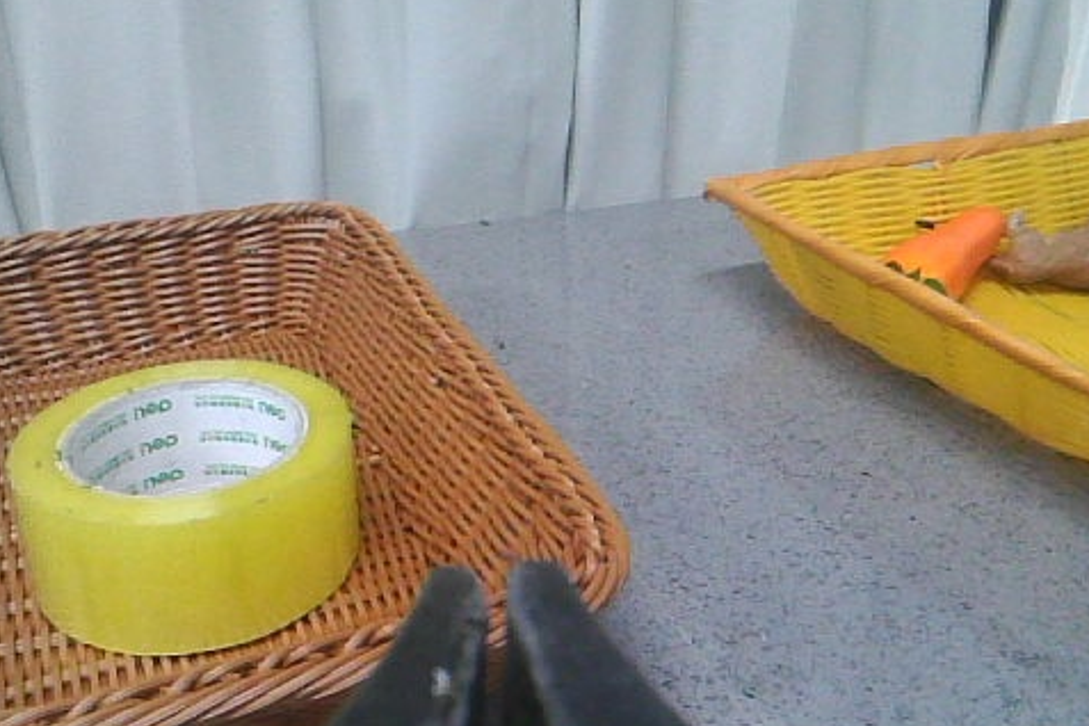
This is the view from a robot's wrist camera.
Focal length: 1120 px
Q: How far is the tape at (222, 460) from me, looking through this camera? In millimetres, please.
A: 426 millimetres.
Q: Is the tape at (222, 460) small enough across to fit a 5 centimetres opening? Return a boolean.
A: False
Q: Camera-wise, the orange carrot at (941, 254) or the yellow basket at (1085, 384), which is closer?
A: The yellow basket.
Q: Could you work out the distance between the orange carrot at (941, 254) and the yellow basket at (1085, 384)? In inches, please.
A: 7.0 inches.
